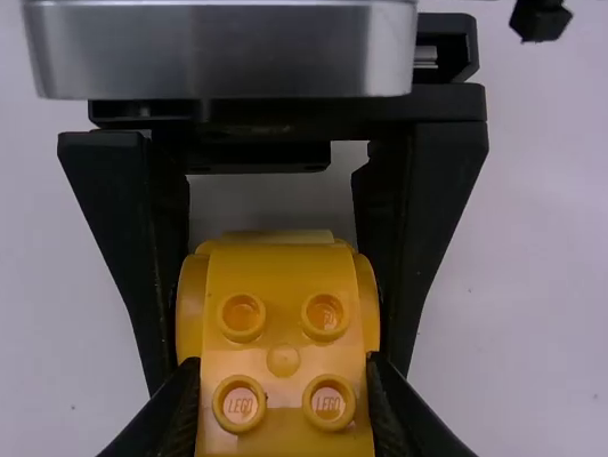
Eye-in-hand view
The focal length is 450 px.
Q: quick q: point (578, 152) farther from cam than point (278, 202)?
A: Yes.
Q: quick q: point (113, 367) farther from cam than point (56, 222)?
A: No.
Q: quick q: point (545, 226) farther from cam than point (51, 264)?
A: Yes.
Q: What's the distance to point (463, 245) from the camera position? Don't use digits.
A: Seventeen centimetres.
Q: Find the real distance, not the image one, between point (545, 226) and point (113, 367). Don't use digits.
A: Sixteen centimetres.
Q: Measure point (278, 202) to point (56, 222), straight line. Don't use digits.
A: Eight centimetres.
Q: In the actual world, point (463, 245) is how far from point (51, 264)? Don't use digits.
A: Fifteen centimetres.
